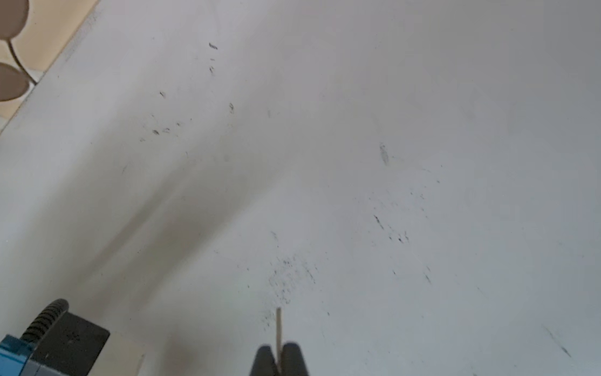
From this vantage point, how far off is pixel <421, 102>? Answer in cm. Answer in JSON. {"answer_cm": 25.1}
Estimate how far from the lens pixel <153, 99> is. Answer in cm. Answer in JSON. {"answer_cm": 36.5}
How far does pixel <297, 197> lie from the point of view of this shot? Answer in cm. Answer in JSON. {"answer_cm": 28.0}
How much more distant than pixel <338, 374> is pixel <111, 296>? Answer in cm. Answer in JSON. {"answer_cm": 9.8}
